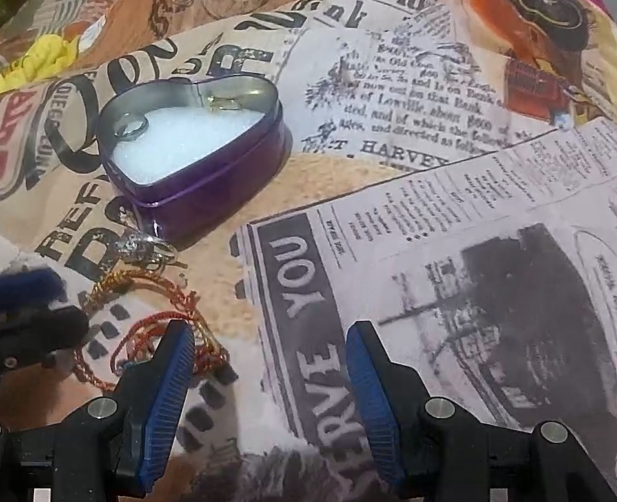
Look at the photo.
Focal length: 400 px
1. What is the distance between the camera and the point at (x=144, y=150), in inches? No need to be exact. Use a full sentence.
Relative to the camera, the point at (x=144, y=150) sits at a depth of 7 in.
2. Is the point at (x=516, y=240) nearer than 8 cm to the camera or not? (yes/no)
no
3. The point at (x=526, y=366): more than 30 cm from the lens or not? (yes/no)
no
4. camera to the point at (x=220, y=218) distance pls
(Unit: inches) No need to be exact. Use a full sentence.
The depth of the point at (x=220, y=218) is 7 in.
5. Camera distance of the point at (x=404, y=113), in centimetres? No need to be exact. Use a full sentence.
From the lens, the point at (x=404, y=113) is about 22 cm away.
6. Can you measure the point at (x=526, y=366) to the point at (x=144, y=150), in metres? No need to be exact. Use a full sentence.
The vector from the point at (x=526, y=366) to the point at (x=144, y=150) has a length of 0.20 m.
